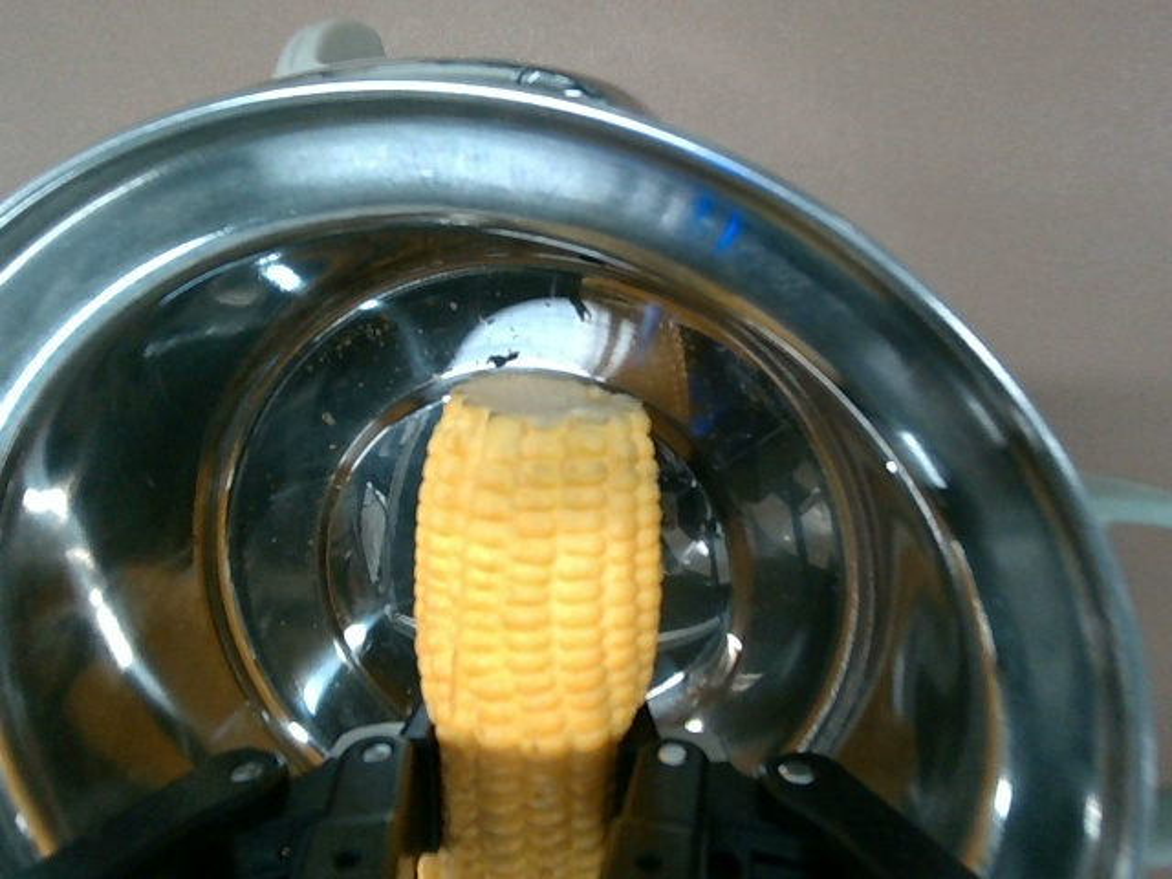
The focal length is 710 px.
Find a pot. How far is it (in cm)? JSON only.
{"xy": [881, 348], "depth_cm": 10.2}
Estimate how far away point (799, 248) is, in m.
0.098
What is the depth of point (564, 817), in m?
0.119
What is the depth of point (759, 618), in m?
0.187
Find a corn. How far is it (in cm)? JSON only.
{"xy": [533, 607], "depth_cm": 11.3}
